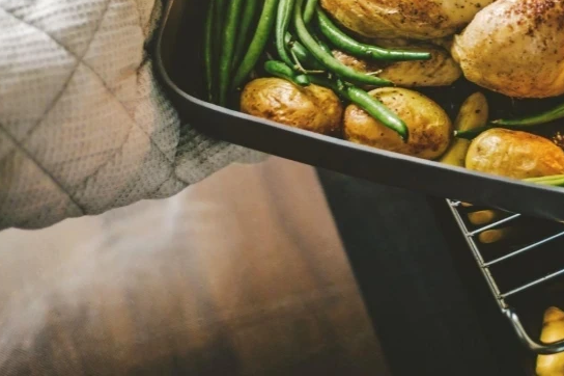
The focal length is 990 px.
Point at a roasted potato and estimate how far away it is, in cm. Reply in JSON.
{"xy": [410, 68], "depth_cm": 56.5}
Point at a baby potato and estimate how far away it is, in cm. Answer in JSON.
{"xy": [411, 114], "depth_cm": 54.7}
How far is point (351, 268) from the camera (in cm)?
63.4
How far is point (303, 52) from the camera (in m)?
0.574
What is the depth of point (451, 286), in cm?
62.7
